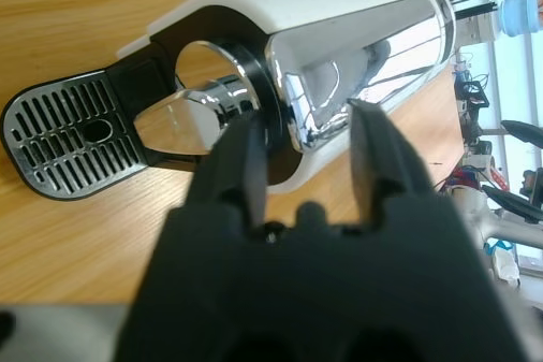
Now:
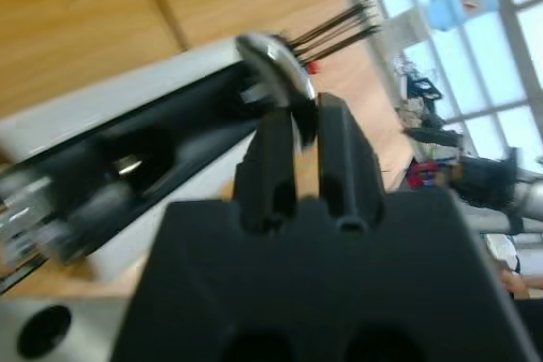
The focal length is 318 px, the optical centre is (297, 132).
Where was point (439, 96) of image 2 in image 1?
[485, 103]
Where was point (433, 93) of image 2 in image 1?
[479, 99]
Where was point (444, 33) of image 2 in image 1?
[509, 39]
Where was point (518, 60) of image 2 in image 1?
out of view
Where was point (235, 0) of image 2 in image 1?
out of view
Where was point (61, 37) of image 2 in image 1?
out of view
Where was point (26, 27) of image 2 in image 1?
out of view
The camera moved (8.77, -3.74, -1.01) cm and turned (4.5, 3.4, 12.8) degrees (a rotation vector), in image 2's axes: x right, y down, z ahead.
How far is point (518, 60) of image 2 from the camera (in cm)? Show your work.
Same point in image 1: out of view, so can't triangulate
Estimated depth ≈ 235.3 cm
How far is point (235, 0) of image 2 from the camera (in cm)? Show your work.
Same point in image 1: out of view, so can't triangulate
Estimated depth ≈ 55.7 cm
